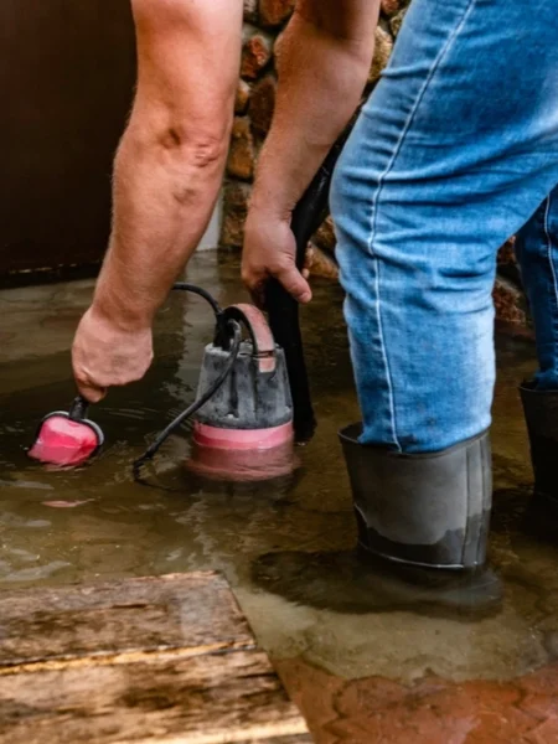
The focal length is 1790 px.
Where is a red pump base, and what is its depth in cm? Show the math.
Position in the image: (242, 453)
Edges: (192, 453), (294, 453)
Apparent size = 294 - 192 = 102 px
Real size: about 15.7 cm
Distance from the camera = focal length * real size / apparent size = 1790 * 15.7 / 102 = 275.5 cm
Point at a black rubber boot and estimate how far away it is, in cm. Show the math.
Position in the image: (422, 502)
Edges: (349, 474), (487, 526)
Apparent size = sqrt((487 - 349)^2 + (526 - 474)^2) = 147 px
Real size: about 18.8 cm
Distance from the camera = focal length * real size / apparent size = 1790 * 18.8 / 147 = 228.9 cm
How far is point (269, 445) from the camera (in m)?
2.77
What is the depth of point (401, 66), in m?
2.11
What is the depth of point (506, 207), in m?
2.14
